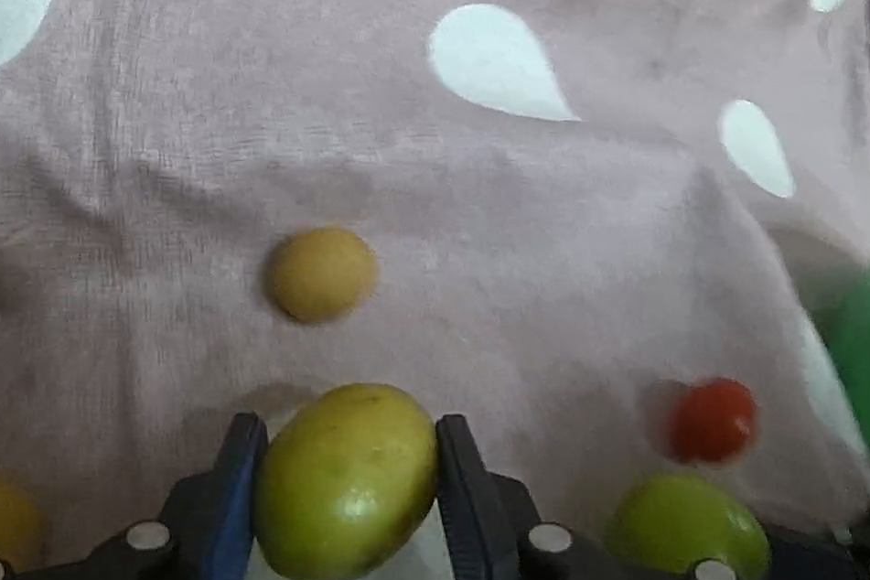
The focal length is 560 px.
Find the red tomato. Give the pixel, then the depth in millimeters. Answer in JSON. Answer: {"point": [713, 432], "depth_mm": 143}
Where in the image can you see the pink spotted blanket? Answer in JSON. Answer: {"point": [264, 14]}
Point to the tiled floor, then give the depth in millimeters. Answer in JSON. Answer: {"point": null, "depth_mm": null}
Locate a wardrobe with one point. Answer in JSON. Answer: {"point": null}
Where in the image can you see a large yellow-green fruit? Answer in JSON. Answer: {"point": [347, 485]}
